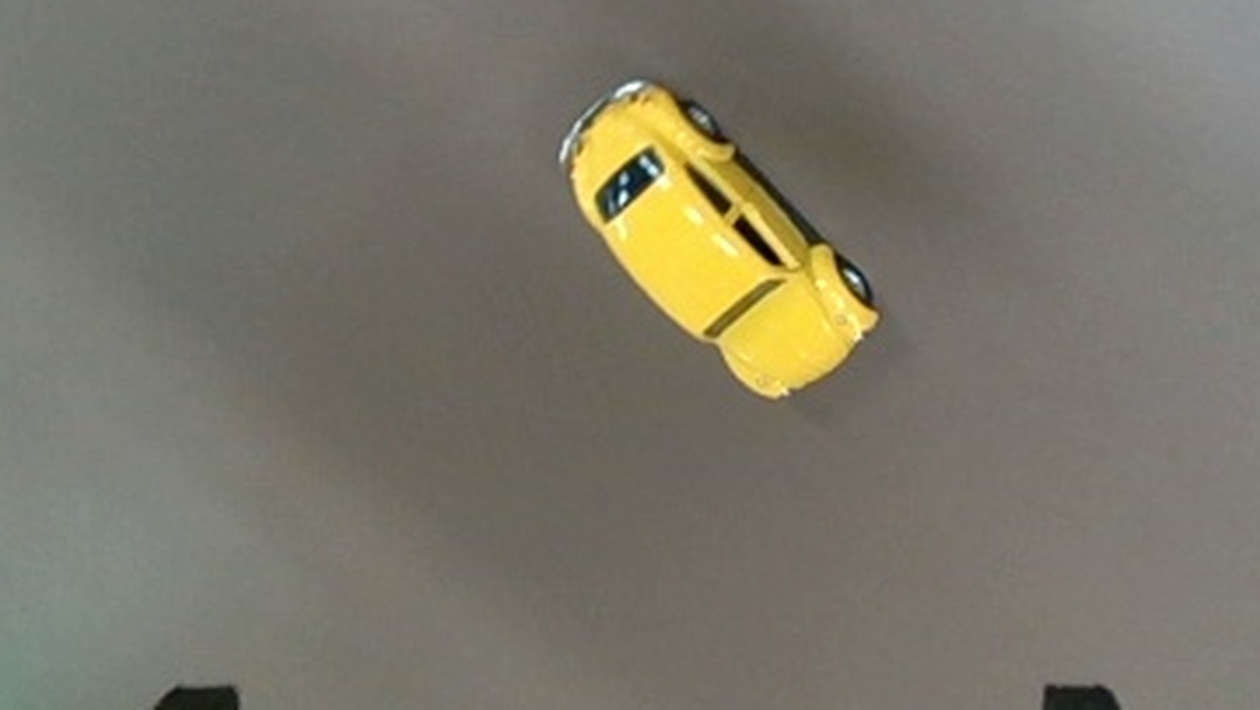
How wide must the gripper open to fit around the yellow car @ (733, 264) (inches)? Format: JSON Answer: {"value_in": 1.9}
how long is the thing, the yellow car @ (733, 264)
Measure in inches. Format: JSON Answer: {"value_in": 4.2}
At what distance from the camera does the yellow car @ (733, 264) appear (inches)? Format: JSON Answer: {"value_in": 15.3}
